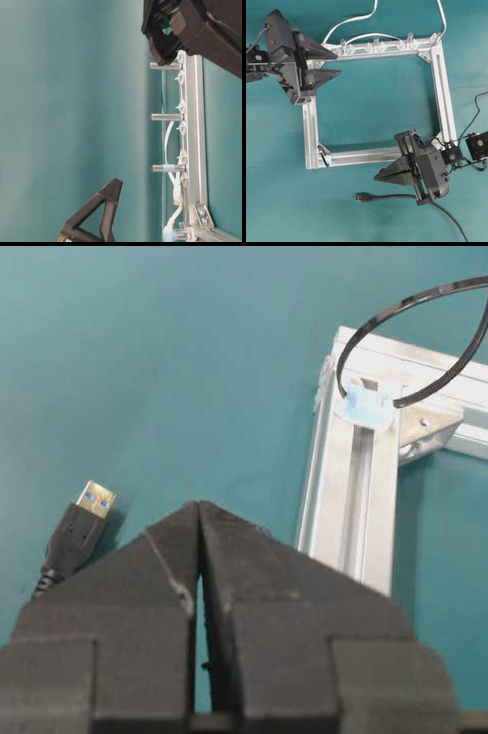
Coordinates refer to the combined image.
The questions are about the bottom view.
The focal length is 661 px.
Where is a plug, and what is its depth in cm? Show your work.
Pixel: (81, 531)
Edge pixels: (53, 533), (92, 554)
Size in pixels = √((92 - 53)² + (554 - 533)²) = 44 px
Real size ≈ 1.6 cm
Distance = focal length × real size / size in pixels = 661 × 1.6 / 44 = 24.0 cm
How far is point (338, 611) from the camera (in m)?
0.08
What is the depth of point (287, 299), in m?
0.34
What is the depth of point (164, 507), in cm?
25.7
